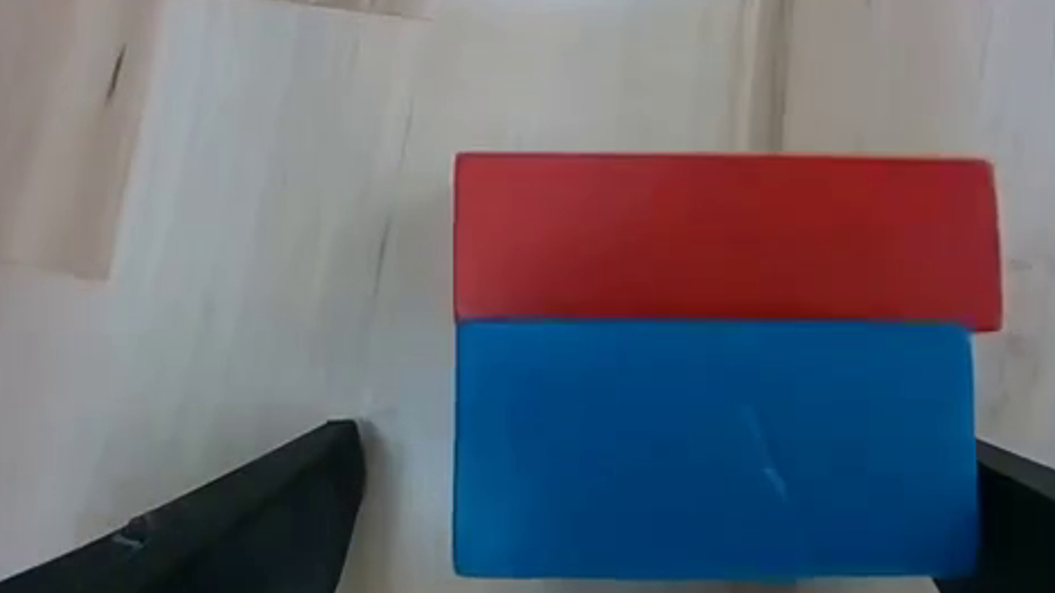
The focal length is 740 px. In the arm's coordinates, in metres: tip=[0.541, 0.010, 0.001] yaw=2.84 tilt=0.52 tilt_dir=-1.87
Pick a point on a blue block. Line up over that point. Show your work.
Blue block: pixel (715, 449)
Where the gripper would land: (646, 459)
Offset right in the image: about 0.006 m
Offset up in the image: about 0.002 m
Image right, in the arm's axes = (cos(yaw), sin(yaw)) = (cos(2.84), sin(2.84)) = (-0.955, 0.297)
Image up, in the arm's axes = (-sin(yaw), cos(yaw)) = (-0.297, -0.955)
Move = offset right * image right + offset up * image up = 0.006 * (-0.955, 0.297) + 0.002 * (-0.297, -0.955) = (-0.006, 0.000) m
New position = tip + move = (0.541, 0.010) + (-0.006, 0.000) = (0.535, 0.010) m
Length of the move = sqrt((-0.006)^2 + 0.000^2) = 0.006 m
Lined up before the move (within 0.02 m)? 0.006 < 0.02, so yes
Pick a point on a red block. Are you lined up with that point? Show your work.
Red block: pixel (724, 237)
Where the gripper would land: (646, 459)
Offset right in the image: about 0.009 m
Offset up in the image: about 0.030 m
Image right, in the arm's axes = (cos(yaw), sin(yaw)) = (cos(2.84), sin(2.84)) = (-0.955, 0.297)
Image up, in the arm's axes = (-sin(yaw), cos(yaw)) = (-0.297, -0.955)
Move = offset right * image right + offset up * image up = 0.009 * (-0.955, 0.297) + 0.030 * (-0.297, -0.955) = (-0.018, -0.026) m
New position = tip + move = (0.541, 0.010) + (-0.018, -0.026) = (0.523, -0.016) m
Length of the move = sqrt((-0.018)^2 + (-0.026)^2) = 0.032 m
Lined up (within 0.02 m)? 0.032 >= 0.02, so no
